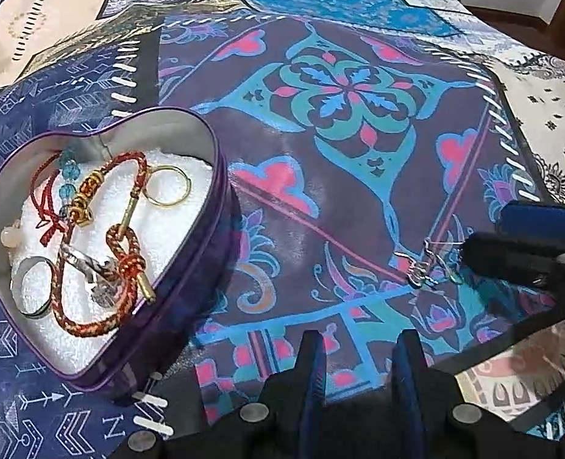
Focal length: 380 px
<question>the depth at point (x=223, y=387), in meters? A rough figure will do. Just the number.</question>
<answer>0.11</answer>
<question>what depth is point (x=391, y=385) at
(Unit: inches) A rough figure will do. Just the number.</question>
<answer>5</answer>
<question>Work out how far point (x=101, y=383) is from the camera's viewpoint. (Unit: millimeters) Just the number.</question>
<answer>93</answer>
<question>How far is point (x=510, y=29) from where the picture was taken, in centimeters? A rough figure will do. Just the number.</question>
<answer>149</answer>
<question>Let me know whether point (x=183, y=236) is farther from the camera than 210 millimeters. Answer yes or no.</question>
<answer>No.</answer>
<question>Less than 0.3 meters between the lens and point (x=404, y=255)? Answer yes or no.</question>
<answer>Yes.</answer>
